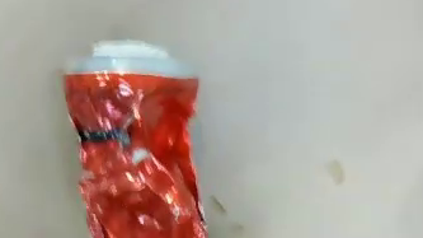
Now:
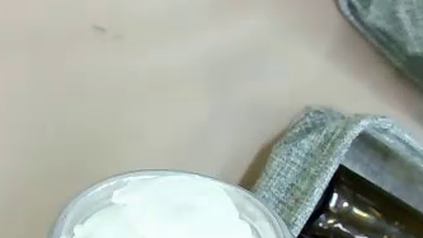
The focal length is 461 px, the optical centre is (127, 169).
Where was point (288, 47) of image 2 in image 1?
[361, 231]
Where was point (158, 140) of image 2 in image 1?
out of view
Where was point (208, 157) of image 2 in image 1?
out of view
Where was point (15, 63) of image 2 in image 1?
out of view
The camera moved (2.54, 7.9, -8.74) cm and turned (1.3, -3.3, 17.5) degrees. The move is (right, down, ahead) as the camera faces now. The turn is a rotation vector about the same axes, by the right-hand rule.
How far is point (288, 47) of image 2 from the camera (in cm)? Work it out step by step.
In image 1: (361, 231)
Lens distortion: too large to triangulate
Depth by eye ≈ 29.1 cm
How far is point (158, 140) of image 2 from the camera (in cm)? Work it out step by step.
In image 1: out of view, so can't triangulate
Depth by eye ≈ 30.5 cm
